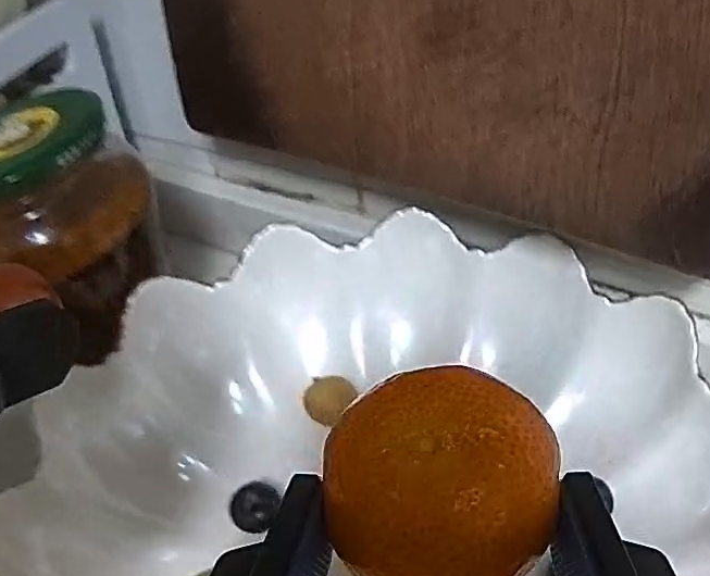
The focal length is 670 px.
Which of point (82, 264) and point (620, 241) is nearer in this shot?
point (620, 241)

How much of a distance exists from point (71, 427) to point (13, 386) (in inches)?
5.88

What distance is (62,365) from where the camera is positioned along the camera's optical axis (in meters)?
0.130

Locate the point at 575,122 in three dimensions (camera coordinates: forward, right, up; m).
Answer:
(0.217, 0.075, 0.058)

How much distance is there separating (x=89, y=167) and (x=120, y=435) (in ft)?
0.368

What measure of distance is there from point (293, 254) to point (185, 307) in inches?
2.13

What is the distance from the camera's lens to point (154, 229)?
0.992ft

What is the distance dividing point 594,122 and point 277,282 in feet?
0.515

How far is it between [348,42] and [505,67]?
0.065 meters

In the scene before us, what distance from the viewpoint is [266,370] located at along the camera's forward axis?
30.6 centimetres

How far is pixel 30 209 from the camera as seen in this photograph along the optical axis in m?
0.250

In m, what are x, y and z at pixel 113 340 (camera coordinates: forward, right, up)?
(0.285, -0.108, -0.023)

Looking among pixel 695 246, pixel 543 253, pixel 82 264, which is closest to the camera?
pixel 695 246

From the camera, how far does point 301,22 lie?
0.256m

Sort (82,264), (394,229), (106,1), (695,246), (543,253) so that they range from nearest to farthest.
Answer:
1. (695,246)
2. (82,264)
3. (543,253)
4. (394,229)
5. (106,1)

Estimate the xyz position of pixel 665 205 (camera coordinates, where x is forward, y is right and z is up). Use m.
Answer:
(0.215, 0.107, 0.029)

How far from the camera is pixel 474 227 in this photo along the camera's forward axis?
1.007 ft

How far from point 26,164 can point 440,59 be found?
6.47 inches

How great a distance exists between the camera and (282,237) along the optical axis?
30.4 cm

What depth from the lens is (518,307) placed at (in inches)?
11.45

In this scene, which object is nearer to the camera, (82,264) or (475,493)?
(475,493)

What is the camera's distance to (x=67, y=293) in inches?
10.47
